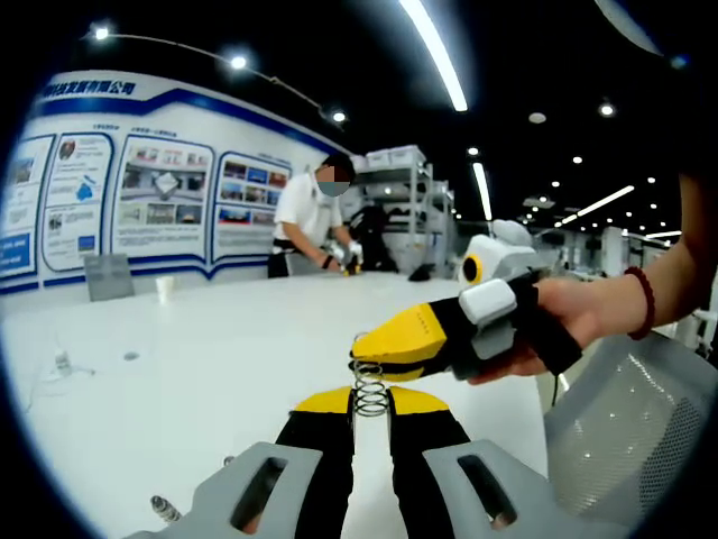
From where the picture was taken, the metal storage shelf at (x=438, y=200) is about 349 cm away.
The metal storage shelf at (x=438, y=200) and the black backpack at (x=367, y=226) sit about 169 cm from each other.
